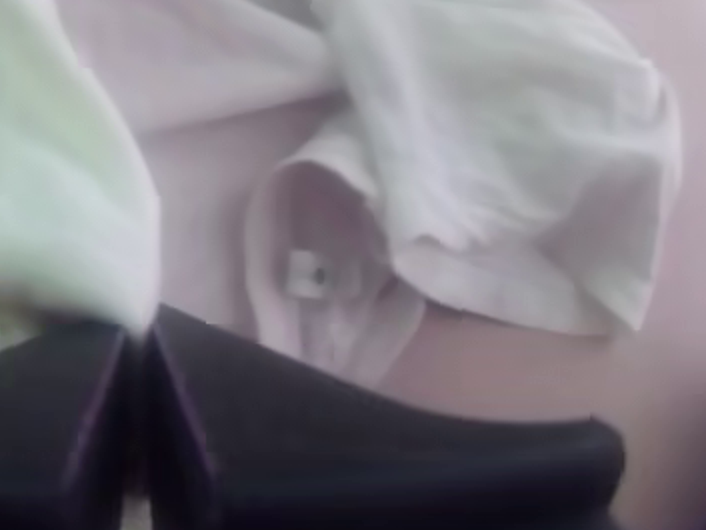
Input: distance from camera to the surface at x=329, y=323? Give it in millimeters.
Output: Estimated at 255 mm.
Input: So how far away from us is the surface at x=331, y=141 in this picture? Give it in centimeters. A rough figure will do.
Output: Depth: 24 cm.
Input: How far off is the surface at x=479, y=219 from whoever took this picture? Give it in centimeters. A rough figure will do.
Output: About 25 cm from the camera.
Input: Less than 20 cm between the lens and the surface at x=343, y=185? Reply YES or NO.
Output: NO
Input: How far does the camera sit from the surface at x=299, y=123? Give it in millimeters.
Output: 255 mm.
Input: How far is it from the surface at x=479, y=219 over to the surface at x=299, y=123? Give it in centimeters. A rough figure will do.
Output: Straight line: 8 cm.
